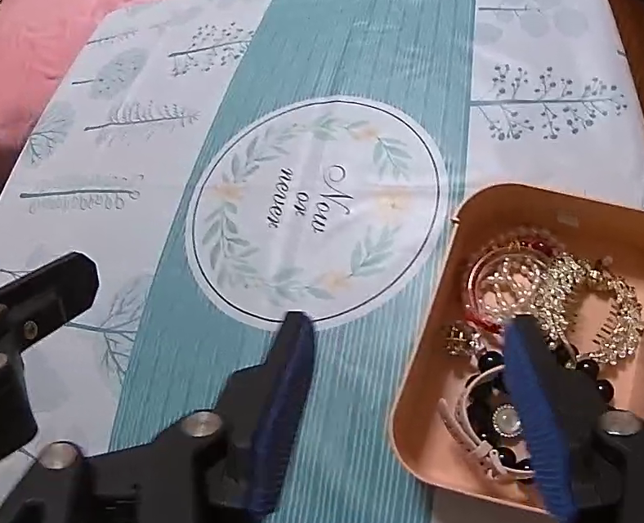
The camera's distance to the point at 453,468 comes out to twenty-six centimetres.
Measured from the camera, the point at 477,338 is twenty-eight centimetres away.
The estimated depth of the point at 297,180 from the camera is thirty-eight centimetres.
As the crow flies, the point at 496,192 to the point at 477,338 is nine centimetres.
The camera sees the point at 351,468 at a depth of twenty-eight centimetres.
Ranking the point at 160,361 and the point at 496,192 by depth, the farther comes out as the point at 160,361.
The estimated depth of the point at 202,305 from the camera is thirty-six centimetres.
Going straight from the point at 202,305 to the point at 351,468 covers sixteen centimetres.
